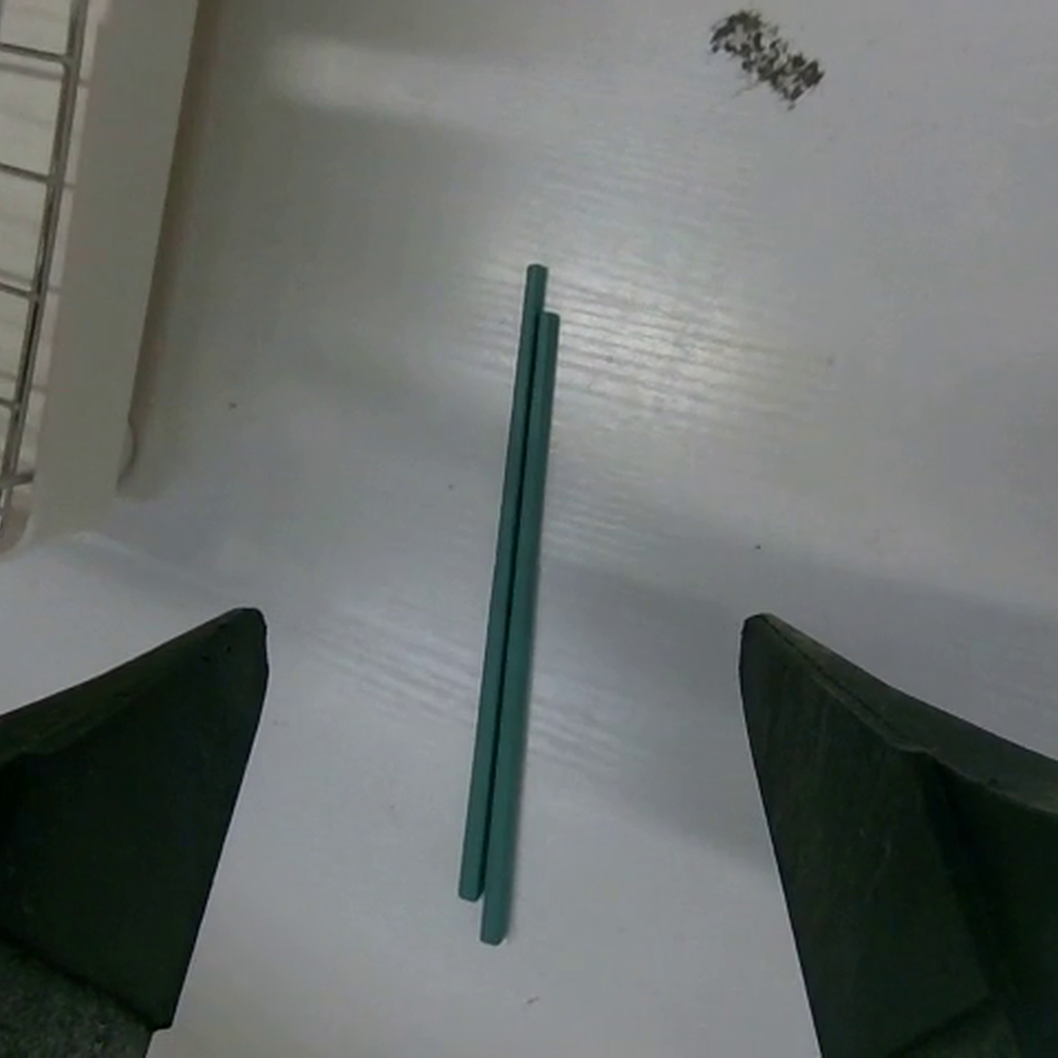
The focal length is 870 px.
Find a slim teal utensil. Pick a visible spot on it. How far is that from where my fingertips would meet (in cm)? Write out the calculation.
Where the fingertips would meet: pixel (498, 634), depth ≈ 14.9 cm
Slim teal utensil: pixel (510, 748), depth ≈ 25.5 cm
Forward = object depth − fingertip depth = 25.5 − 14.9 = 10.6 cm
Right of the fingertips ≈ -0.1 cm
Down from the fingertips ≈ 4.7 cm
Straight-line distance = √(forward² + right² + down²) = √(10.6² + (-0.1)² + 4.7²) = 11.6 cm
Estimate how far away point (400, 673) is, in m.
0.265
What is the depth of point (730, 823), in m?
0.238
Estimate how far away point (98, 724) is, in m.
0.094
